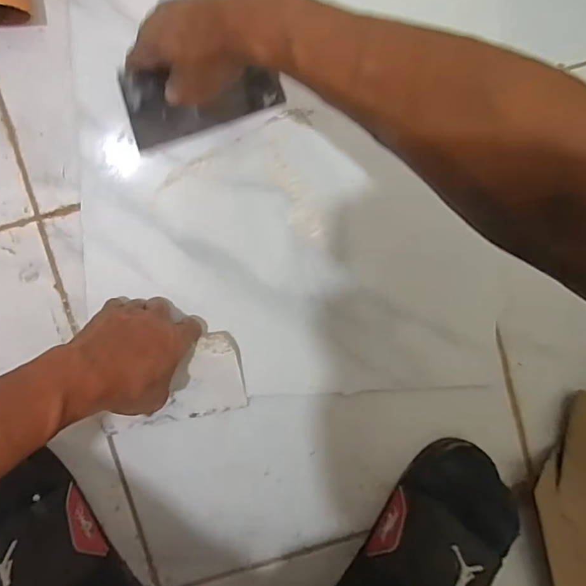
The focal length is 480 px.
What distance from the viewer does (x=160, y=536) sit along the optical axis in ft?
1.68

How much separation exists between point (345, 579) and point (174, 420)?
24.4cm

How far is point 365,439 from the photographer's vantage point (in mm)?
541

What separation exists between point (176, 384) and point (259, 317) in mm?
102

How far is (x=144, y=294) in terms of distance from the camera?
0.45 meters

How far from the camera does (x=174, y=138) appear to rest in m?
0.41

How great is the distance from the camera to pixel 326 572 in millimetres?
548

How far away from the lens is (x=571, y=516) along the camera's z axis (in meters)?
0.54

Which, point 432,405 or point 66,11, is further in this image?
point 432,405

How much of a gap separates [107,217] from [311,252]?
196mm

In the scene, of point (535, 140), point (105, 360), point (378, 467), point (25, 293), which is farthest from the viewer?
point (378, 467)

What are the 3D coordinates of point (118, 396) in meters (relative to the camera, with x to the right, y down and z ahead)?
(-0.122, 0.069, 0.328)

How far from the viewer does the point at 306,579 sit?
54.9 centimetres

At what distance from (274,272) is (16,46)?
32.1 cm

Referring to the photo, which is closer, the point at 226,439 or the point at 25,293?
the point at 25,293

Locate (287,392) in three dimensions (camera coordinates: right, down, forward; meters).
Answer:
(-0.010, 0.094, 0.497)

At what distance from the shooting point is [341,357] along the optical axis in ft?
1.61

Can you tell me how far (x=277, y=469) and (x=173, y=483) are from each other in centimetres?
10.6

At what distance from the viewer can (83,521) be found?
1.522 feet

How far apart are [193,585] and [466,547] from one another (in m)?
0.27

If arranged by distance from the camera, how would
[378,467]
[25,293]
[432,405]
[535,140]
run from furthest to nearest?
1. [432,405]
2. [378,467]
3. [25,293]
4. [535,140]

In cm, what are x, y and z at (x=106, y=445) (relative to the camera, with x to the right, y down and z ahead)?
(-18.8, 14.9, 47.9)

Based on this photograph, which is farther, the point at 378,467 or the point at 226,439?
the point at 378,467
